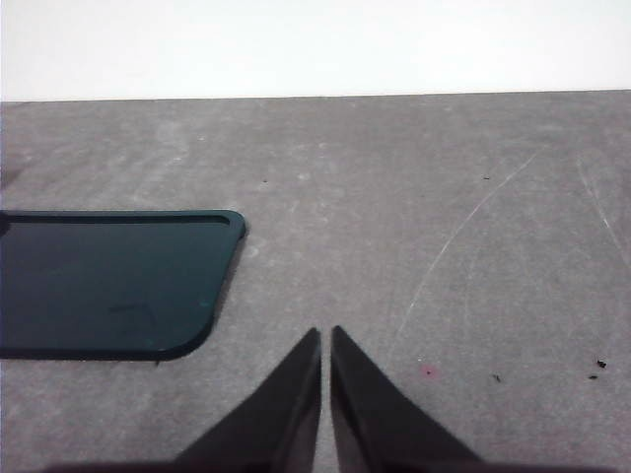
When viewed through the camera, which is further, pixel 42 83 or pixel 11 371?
pixel 42 83

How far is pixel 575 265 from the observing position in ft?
1.079

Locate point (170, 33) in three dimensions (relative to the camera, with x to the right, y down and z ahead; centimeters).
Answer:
(-22.3, -29.3, 65.0)

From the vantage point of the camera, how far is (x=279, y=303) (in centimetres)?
30.5

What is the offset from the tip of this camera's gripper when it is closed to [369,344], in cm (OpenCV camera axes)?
(2.7, 3.7, 14.8)

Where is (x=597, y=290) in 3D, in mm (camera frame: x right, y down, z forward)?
(188, 38, 306)

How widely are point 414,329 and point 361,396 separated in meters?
0.205

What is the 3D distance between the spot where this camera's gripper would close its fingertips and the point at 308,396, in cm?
3.2

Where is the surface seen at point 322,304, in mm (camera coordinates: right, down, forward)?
(0, 48, 303)

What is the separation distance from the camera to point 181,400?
24.3cm

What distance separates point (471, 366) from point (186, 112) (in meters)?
0.546

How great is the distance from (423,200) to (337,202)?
8.0cm

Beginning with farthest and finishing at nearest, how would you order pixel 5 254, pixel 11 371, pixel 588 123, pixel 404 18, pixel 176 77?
pixel 176 77
pixel 404 18
pixel 588 123
pixel 5 254
pixel 11 371

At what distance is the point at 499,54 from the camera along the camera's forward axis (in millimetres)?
643

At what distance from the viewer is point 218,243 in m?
0.360

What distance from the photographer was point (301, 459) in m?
0.088

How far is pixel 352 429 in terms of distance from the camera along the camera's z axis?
85 mm

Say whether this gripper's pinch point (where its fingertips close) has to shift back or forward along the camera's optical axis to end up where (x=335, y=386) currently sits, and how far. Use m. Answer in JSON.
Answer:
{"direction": "back", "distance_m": 0.020}

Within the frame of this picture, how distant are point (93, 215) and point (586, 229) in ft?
1.388

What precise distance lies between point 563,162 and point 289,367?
18.53 inches

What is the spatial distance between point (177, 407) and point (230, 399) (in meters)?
0.028

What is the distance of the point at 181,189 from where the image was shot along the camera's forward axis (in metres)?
0.449

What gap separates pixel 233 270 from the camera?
13.26 inches

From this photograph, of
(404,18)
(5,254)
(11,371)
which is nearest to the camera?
(11,371)

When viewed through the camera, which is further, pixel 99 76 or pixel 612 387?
pixel 99 76

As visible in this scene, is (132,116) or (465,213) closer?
(465,213)

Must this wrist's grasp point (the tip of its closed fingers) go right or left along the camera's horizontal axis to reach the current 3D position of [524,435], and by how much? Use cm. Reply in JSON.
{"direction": "right", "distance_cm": 9.8}
